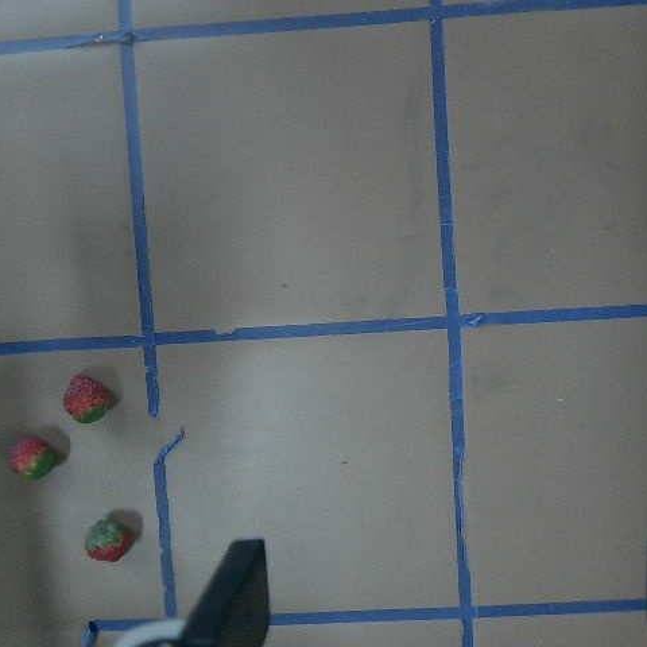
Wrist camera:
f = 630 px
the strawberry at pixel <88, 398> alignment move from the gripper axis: left: 26.6 centimeters and down: 3.4 centimeters
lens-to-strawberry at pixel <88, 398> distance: 49.1 centimeters
